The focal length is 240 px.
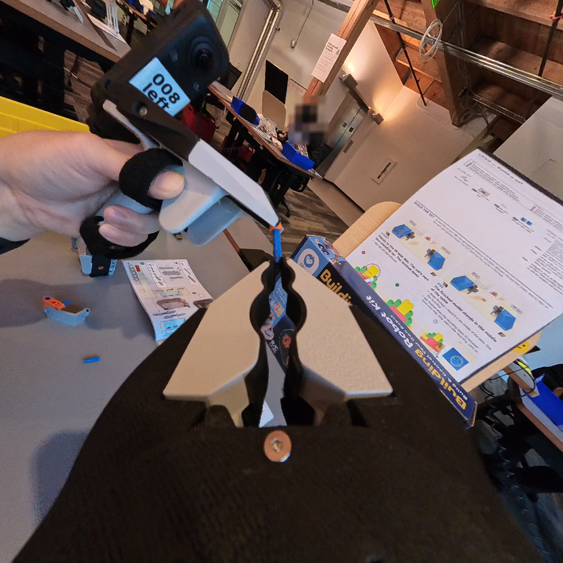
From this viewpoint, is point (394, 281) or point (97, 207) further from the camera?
point (394, 281)

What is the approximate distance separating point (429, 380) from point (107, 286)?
45.7 centimetres

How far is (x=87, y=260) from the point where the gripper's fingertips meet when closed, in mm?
354

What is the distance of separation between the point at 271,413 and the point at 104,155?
391 millimetres

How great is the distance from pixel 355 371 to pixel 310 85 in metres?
3.976

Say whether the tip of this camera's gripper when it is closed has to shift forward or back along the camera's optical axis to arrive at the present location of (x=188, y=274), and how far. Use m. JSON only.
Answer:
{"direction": "forward", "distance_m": 0.346}

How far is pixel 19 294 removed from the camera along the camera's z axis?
0.312m

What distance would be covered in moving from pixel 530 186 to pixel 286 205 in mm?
3080

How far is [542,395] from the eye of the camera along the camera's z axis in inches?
49.14

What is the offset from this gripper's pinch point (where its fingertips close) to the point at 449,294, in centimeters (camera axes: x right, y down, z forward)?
(28.9, 3.6, 25.2)

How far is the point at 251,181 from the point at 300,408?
365mm

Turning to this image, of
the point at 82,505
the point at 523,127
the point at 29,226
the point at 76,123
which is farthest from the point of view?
the point at 523,127

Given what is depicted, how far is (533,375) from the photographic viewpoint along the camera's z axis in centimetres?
140.1

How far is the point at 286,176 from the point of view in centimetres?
262.5

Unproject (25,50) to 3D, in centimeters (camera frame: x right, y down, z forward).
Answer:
(-142.5, -128.8, 131.6)

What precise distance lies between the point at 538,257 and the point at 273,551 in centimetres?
53.6

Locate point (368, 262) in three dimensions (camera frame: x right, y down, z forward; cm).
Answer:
(16.9, -3.8, 45.8)

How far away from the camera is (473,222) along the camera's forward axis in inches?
16.07

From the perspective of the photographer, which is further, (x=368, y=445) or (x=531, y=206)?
(x=531, y=206)

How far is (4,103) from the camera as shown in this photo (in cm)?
41.6

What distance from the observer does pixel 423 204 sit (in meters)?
0.430

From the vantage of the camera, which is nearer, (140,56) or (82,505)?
(82,505)

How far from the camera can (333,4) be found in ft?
15.268

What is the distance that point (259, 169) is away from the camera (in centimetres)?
281.3

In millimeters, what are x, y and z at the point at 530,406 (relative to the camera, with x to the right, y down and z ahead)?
(1275, 642, 1210)

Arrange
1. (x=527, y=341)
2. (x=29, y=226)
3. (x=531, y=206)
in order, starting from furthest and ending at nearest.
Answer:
(x=531, y=206)
(x=527, y=341)
(x=29, y=226)

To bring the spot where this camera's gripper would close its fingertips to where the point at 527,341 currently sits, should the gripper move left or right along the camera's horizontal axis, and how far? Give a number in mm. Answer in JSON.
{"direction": "right", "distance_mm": 384}
